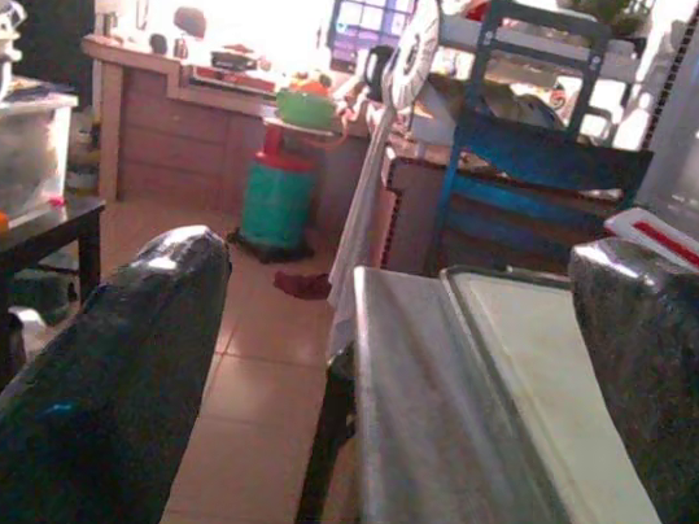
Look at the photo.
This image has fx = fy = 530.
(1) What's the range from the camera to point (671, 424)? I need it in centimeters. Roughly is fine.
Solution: ~7 cm
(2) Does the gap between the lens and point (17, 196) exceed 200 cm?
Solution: no
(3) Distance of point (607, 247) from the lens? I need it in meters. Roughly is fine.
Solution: ~0.09 m
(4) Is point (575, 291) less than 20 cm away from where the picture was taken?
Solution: yes
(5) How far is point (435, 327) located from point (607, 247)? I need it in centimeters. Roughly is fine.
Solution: ~25 cm
